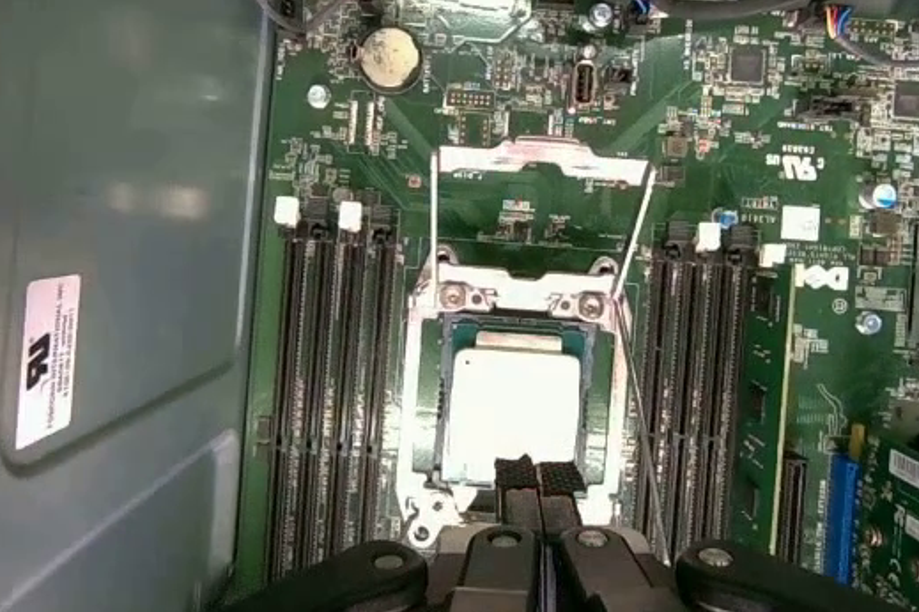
**Suppose someone exchanges the positions of the thin locking lever and the round coin battery at (x=390, y=55); where would the round coin battery at (x=390, y=55) sit relative to the thin locking lever in the photo, right or left?**
right

**If the thin locking lever tows the round coin battery at (x=390, y=55) behind it, which way is the pair heading in the image, right or left?**
right

